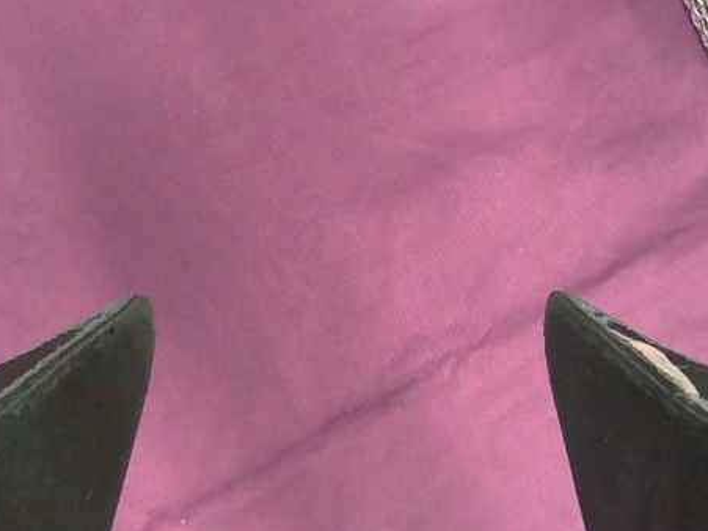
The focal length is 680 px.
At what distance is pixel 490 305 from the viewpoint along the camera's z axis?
0.939 feet

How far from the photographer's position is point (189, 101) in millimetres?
253

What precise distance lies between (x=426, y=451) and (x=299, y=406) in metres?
0.058

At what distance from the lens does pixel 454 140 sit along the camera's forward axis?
0.904ft

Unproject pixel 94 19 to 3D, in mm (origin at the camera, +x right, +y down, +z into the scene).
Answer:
(-95, -90, 243)

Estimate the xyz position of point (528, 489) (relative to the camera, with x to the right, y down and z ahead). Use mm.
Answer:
(75, 97, 299)

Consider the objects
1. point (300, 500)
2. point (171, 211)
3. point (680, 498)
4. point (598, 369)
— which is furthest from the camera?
point (300, 500)

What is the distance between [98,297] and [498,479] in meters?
0.181

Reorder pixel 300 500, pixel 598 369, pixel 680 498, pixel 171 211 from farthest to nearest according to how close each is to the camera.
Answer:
pixel 300 500 > pixel 171 211 > pixel 598 369 > pixel 680 498

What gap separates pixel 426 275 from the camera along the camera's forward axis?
279 mm

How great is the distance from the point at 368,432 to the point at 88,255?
0.130 metres

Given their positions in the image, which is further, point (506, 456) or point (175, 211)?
point (506, 456)

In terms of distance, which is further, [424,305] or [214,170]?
[424,305]

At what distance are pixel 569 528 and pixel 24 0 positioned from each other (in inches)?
12.12

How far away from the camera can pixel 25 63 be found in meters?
0.240

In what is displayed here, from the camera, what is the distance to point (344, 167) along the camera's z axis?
0.878 ft

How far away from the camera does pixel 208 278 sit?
26.2 centimetres

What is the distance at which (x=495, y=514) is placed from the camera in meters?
0.297

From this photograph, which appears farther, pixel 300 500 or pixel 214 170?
pixel 300 500

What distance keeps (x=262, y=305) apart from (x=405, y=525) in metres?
0.111

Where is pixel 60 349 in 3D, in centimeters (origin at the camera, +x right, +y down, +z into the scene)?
(-4.7, 1.3, 11.0)

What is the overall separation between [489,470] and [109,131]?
0.679 ft

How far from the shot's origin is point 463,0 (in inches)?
10.62
